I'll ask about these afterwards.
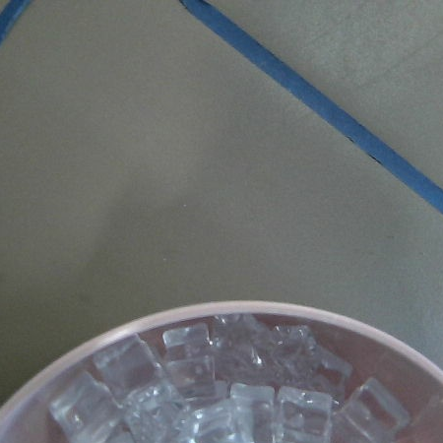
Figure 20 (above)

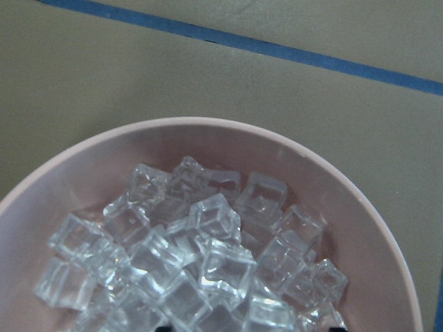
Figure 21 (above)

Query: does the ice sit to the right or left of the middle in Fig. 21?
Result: Left.
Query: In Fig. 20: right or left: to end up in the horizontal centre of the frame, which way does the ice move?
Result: Right.
